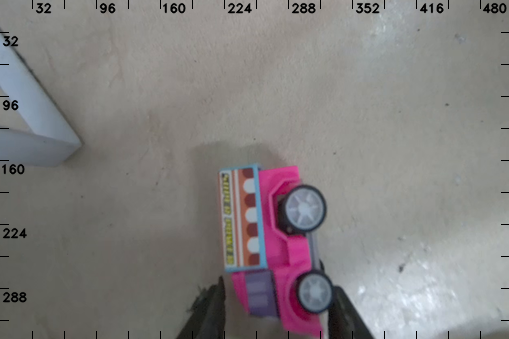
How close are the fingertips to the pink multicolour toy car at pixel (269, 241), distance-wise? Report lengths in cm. 2.7
